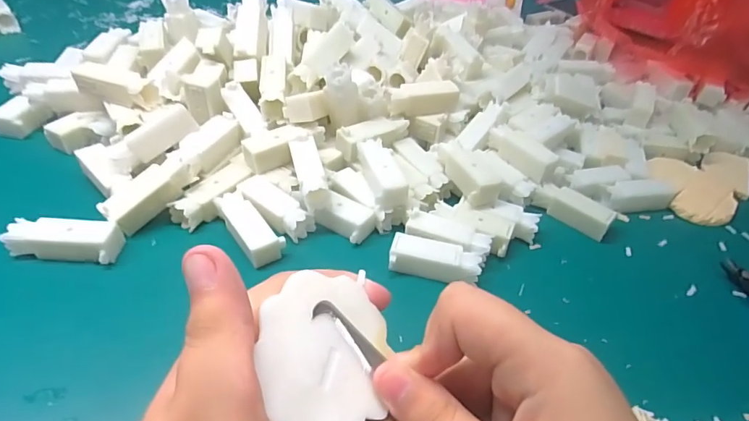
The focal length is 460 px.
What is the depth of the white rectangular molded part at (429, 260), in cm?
31.4
